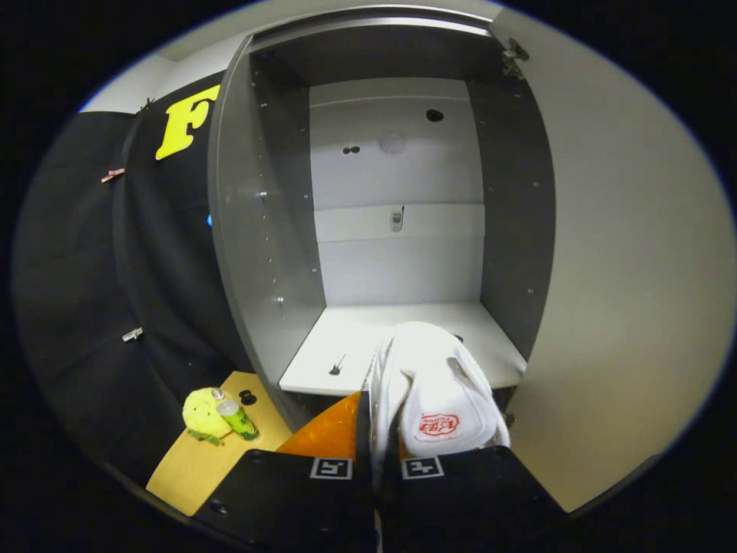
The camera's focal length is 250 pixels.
estimated 3D distance, point (313, 297) to the white shelf board at pixel (342, 342) (centimetres) ... 13.0
point (213, 318) distance to camera (centimetres) ... 66.0
